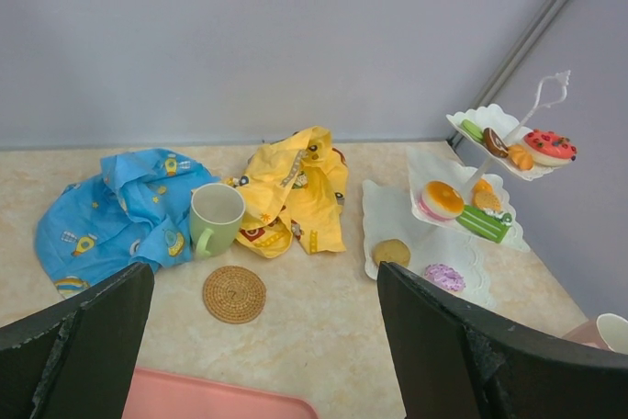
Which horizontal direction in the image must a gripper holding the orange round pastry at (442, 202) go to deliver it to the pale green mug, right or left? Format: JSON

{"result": "left"}

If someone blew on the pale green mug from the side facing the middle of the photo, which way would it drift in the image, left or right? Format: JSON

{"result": "left"}

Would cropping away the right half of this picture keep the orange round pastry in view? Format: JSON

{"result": "no"}

